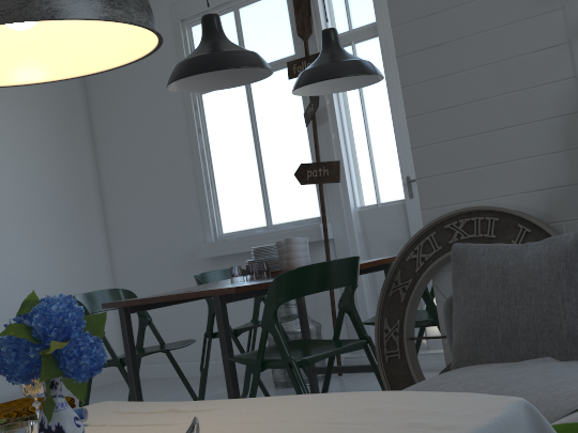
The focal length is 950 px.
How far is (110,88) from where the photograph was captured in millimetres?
9488

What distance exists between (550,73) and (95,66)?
7.74 feet

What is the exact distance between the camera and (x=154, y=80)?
29.7 ft

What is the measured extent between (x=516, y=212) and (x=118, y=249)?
20.1 ft

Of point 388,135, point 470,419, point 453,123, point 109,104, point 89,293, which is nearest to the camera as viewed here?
point 470,419

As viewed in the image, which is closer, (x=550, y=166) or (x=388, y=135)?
(x=550, y=166)

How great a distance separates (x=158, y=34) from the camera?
6.70ft

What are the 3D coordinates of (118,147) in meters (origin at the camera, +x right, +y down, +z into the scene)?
(-1.71, -0.70, 9.48)

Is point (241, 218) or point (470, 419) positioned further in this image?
point (241, 218)

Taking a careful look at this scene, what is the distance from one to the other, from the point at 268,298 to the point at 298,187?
3758mm

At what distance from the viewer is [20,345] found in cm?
193

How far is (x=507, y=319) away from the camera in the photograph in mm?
3520

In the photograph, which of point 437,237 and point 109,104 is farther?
point 109,104

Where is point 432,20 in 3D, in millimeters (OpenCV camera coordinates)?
(667, -909, 4401)

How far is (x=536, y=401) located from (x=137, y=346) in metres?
3.89

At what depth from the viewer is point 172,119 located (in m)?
8.95

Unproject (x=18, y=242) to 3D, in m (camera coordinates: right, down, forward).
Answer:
(-2.55, 0.24, 8.90)

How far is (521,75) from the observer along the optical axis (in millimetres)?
4139

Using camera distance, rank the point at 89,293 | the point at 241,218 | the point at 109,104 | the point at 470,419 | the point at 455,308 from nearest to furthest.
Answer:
the point at 470,419 → the point at 455,308 → the point at 89,293 → the point at 241,218 → the point at 109,104

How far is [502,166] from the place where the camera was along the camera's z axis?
4233mm

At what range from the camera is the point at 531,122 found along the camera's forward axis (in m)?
4.13

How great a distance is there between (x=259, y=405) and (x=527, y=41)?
2.41 m

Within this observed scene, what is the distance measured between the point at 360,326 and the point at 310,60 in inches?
133
